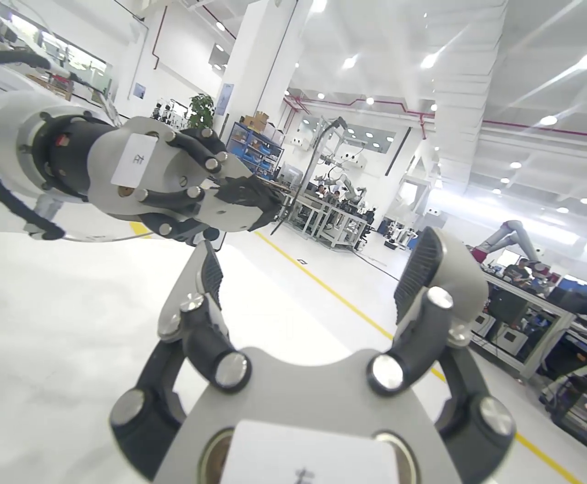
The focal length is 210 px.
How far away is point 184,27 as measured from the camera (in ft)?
18.722

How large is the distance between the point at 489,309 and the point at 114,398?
3.401 metres

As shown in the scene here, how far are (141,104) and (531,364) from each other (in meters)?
9.263

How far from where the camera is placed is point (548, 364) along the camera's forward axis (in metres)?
2.164

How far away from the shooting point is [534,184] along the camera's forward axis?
531.3 centimetres

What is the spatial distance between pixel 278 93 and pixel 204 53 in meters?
3.466

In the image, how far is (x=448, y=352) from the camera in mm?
70

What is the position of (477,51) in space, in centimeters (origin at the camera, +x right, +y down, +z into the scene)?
(288.9, -304.5, 355.3)

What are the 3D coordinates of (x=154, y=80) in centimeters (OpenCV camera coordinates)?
(-436.6, -406.4, 570.9)

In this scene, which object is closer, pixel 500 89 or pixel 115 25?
pixel 500 89

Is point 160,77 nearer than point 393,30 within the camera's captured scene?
No

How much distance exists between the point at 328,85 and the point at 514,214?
6.243 m

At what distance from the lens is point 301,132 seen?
6.606 meters

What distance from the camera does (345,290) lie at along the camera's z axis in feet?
8.206

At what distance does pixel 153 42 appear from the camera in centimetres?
553.3

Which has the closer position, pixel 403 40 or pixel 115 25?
pixel 403 40

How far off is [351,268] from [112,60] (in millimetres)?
7899

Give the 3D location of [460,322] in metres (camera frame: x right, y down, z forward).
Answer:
(0.053, 0.035, 0.073)

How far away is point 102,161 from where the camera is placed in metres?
0.136

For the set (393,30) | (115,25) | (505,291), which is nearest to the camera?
(505,291)

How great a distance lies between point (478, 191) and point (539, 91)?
246.5 centimetres

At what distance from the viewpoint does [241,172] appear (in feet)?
0.473

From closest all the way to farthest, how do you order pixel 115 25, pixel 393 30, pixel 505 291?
pixel 505 291 < pixel 393 30 < pixel 115 25
